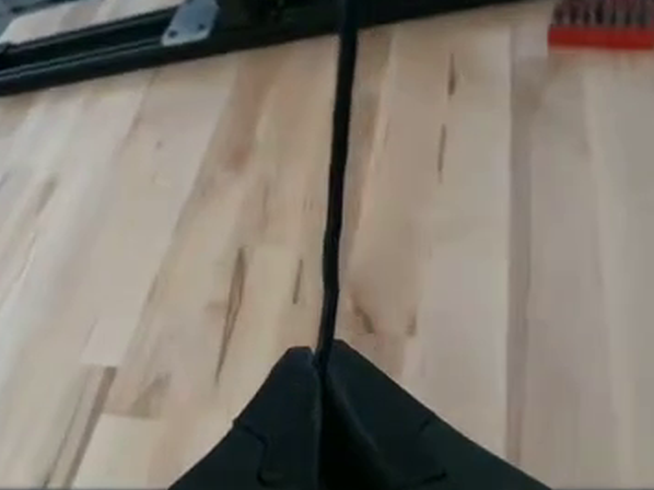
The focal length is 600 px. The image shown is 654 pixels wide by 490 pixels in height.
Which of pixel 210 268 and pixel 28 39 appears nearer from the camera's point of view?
pixel 210 268

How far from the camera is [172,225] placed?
422 millimetres

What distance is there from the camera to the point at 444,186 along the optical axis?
1.244 feet

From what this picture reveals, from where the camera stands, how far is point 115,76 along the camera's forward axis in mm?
585

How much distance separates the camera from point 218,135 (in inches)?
18.67

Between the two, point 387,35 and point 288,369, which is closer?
point 288,369

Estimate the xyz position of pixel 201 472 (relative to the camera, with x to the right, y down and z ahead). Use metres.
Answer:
(-0.013, 0.024, 0.060)

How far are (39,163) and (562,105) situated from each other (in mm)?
430

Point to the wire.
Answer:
[338, 139]

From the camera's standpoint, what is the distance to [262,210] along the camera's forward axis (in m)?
0.41

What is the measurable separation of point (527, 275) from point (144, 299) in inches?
9.20

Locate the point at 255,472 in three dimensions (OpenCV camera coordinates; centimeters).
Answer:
(-0.7, 2.3, 6.0)

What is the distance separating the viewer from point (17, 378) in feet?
1.21

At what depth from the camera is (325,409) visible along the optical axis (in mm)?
84

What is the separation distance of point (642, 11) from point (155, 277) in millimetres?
361

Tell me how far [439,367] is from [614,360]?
78 mm

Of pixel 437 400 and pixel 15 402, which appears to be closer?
pixel 437 400

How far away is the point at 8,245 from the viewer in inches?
18.13
